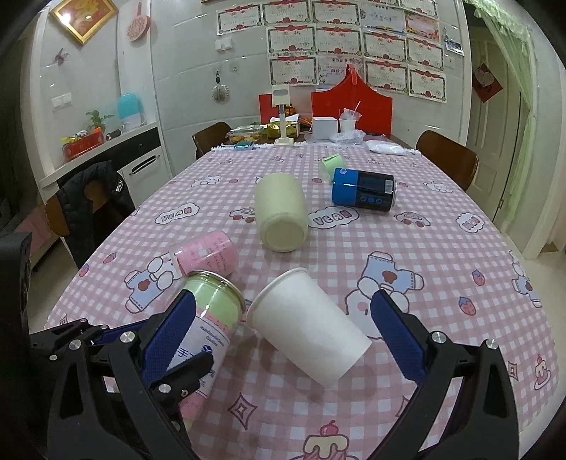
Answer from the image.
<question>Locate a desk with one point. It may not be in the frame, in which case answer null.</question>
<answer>(442,254)</answer>
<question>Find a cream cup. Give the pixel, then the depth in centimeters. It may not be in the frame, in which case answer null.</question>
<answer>(281,212), 26.5cm</answer>
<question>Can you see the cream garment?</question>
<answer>no</answer>
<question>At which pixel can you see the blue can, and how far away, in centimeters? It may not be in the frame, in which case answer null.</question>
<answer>(362,189), 34.9cm</answer>
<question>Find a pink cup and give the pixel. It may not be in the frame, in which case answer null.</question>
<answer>(208,251)</answer>
